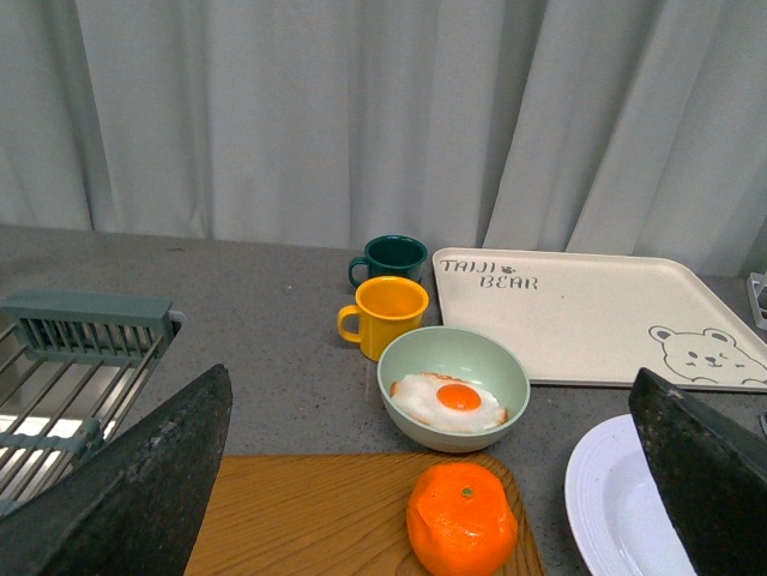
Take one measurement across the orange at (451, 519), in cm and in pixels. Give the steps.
True size ≈ 7.2 cm
Endpoints: (405, 519), (515, 519)
Size in pixels = 515 − 405 = 110 px
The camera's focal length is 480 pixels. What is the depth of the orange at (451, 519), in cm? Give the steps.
Depth = focal length × true size ÷ size in pixels = 480 × 7.2 ÷ 110 = 31.4 cm
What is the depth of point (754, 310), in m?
0.649
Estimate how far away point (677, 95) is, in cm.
58.5
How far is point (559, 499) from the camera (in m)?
0.396
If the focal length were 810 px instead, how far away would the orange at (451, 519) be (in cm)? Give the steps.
Depth = focal length × true size ÷ size in pixels = 810 × 7.2 ÷ 110 = 53.0 cm
